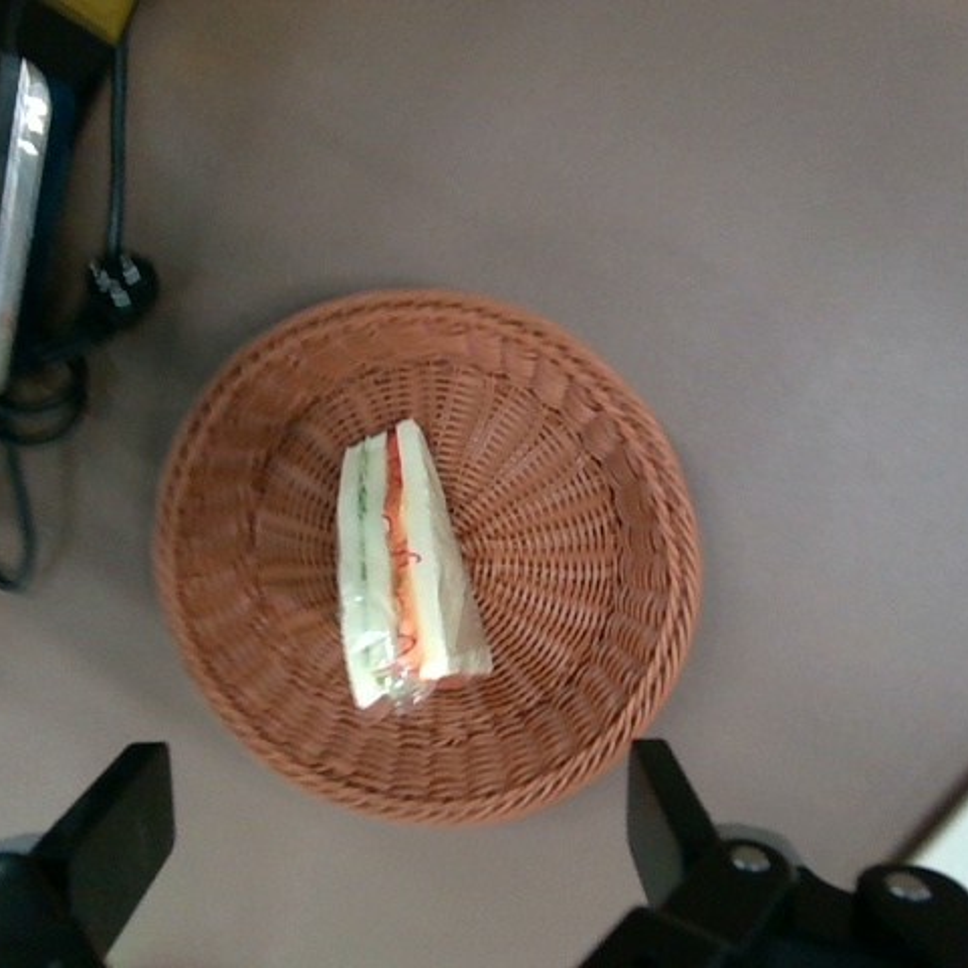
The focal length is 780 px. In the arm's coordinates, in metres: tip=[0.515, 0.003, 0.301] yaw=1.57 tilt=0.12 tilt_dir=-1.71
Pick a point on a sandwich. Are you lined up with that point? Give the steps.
Sandwich: pixel (404, 575)
Going straight down, the gripper lands at: (537, 513)
Gap right in the image ≈ -0.057 m
Gap up in the image ≈ -0.016 m
Image right, in the arm's axes = (cos(yaw), sin(yaw)) = (cos(1.57), sin(1.57)) = (0.001, 1.000)
Image up, in the arm's axes = (-sin(yaw), cos(yaw)) = (-1.000, 0.001)
Move = gap right × image right + gap up × image up = -0.057 × (0.001, 1.000) + (-0.016) × (-1.000, 0.001) = (0.016, -0.057) m
New position = tip + move = (0.515, 0.003) + (0.016, -0.057) = (0.531, -0.054) m
Distance to move = √(0.016² + (-0.057)²) = 0.059 m
Lined up (within 0.02 m)? 0.059 ≥ 0.02, so no
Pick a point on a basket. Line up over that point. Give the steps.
Basket: pixel (575, 545)
Going straight down, the gripper lands at: (537, 513)
Gap right in the image ≈ 0.022 m
Gap up in the image ≈ -0.019 m
Image right, in the arm's axes = (cos(yaw), sin(yaw)) = (cos(1.57), sin(1.57)) = (0.001, 1.000)
Image up, in the arm's axes = (-sin(yaw), cos(yaw)) = (-1.000, 0.001)
Move = gap right × image right + gap up × image up = 0.022 × (0.001, 1.000) + (-0.019) × (-1.000, 0.001) = (0.019, 0.022) m
New position = tip + move = (0.515, 0.003) + (0.019, 0.022) = (0.534, 0.025) m
Distance to move = √(0.019² + 0.022²) = 0.029 m
Lined up to begin with (within 0.02 m)? 0.029 ≥ 0.02, so no
